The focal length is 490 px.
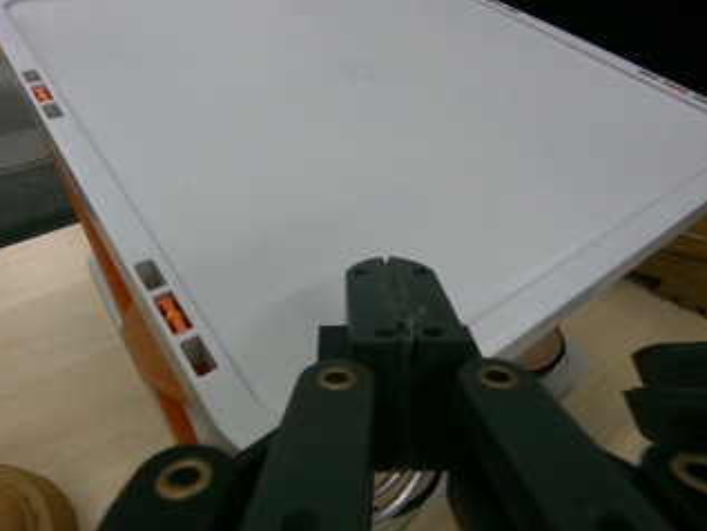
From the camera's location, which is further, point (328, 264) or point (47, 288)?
point (47, 288)

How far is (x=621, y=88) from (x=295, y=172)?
6.38 inches

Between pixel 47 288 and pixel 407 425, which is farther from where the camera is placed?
pixel 47 288

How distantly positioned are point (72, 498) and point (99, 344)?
91 mm

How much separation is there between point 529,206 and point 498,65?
101 mm

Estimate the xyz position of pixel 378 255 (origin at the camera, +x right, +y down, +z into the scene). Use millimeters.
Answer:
(6, -2, 119)

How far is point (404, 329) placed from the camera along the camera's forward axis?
79 mm

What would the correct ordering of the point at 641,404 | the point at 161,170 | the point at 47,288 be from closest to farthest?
the point at 161,170
the point at 641,404
the point at 47,288

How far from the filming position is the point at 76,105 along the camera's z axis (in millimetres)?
164

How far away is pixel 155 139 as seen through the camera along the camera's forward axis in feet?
0.510

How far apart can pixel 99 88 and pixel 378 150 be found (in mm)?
103

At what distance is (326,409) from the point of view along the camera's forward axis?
6.3 cm

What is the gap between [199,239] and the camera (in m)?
0.128

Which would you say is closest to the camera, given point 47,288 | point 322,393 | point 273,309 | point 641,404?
point 322,393

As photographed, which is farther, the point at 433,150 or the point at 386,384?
the point at 433,150

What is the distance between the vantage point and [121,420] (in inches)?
10.40

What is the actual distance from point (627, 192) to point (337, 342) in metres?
0.128

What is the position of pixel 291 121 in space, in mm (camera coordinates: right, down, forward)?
(-23, -52, 174)

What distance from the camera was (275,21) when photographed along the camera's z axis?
231 millimetres

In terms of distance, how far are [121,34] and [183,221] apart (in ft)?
0.409

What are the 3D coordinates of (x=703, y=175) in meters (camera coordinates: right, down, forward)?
(0.124, -0.032, 0.171)

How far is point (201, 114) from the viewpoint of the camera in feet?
0.556

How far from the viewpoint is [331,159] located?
16.1 centimetres
